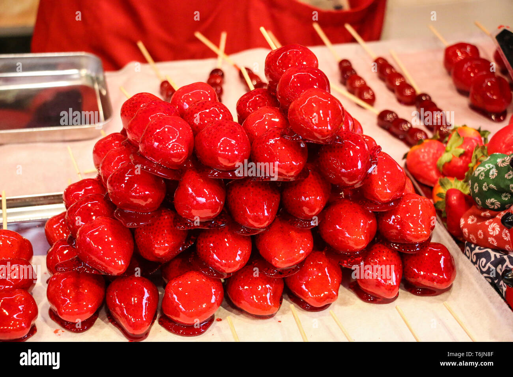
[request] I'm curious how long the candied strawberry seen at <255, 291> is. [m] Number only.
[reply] 0.037
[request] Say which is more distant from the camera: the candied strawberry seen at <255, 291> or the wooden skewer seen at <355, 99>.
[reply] wooden skewer
